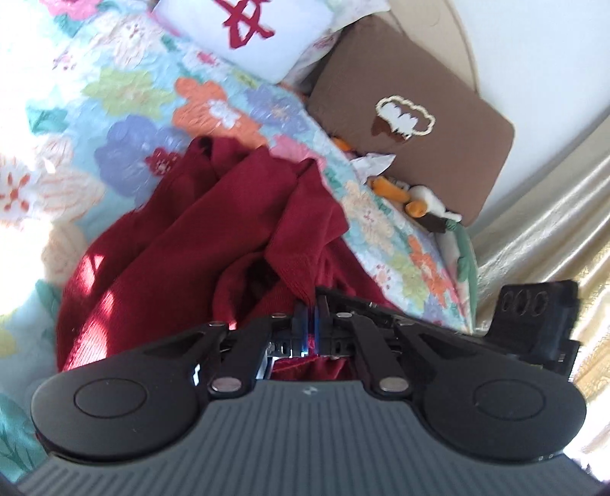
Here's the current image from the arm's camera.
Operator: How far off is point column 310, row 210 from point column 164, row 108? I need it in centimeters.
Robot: 22.9 centimeters
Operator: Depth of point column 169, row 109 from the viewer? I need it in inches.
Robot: 12.2 inches
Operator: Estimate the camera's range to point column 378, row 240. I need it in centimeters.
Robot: 55.1 centimeters
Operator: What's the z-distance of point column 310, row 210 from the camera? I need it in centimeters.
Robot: 32.7 centimeters
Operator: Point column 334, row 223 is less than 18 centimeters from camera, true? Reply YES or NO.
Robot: NO
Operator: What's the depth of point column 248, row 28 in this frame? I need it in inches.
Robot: 17.3 inches
